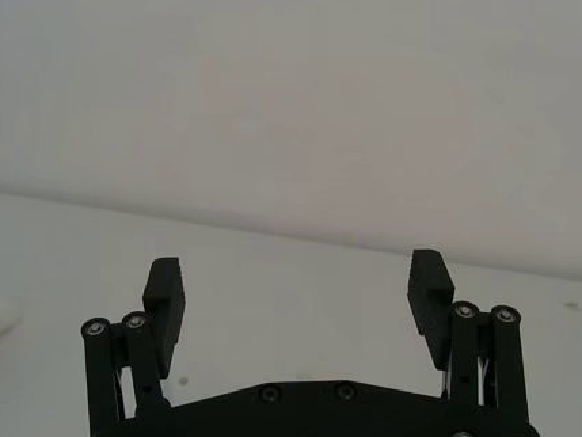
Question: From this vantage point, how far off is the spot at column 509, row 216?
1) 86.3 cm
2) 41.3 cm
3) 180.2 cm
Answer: 2

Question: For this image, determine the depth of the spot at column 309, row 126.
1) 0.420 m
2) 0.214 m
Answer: 1

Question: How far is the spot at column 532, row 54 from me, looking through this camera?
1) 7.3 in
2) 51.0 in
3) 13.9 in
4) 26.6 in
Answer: 3

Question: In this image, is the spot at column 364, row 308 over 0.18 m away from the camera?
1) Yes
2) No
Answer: 1

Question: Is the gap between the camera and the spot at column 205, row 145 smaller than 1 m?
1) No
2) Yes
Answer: 2

